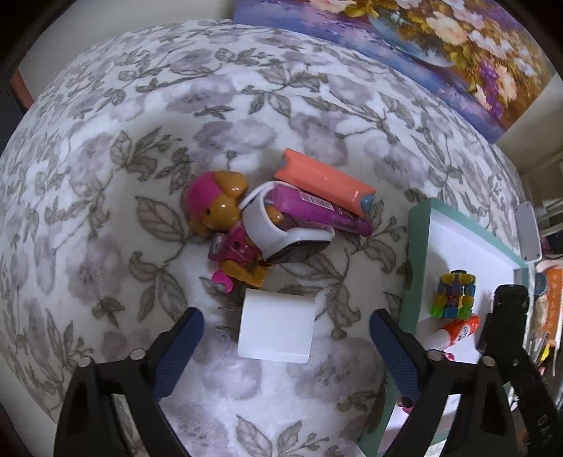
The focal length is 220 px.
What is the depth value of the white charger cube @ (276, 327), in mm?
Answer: ~114 millimetres
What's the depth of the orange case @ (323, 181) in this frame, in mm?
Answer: ~130 millimetres
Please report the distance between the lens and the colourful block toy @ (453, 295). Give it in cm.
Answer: ~13.4 centimetres
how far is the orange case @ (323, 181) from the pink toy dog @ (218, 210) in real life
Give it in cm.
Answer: ~6.6 centimetres
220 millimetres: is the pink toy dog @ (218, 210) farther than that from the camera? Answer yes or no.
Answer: no
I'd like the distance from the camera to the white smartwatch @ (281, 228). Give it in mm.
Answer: ~114 millimetres
